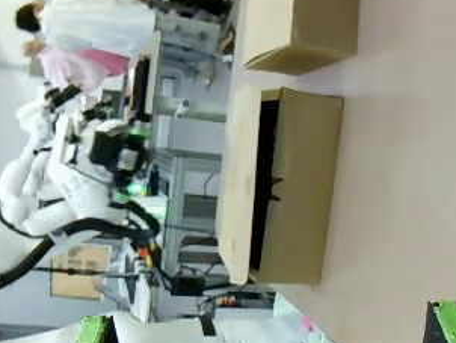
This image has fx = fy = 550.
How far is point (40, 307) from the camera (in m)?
5.09
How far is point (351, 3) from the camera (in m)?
0.64
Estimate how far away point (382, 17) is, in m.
0.59
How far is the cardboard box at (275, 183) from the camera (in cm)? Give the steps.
Physical size ≈ 23.4 cm
Edge pixels: (263, 282), (287, 90)
Size in pixels = √((287 − 263)² + (282 − 90)²) = 193 px
Depth = focal length × physical size / size in pixels = 550 × 23.4 / 193 = 66.7 cm
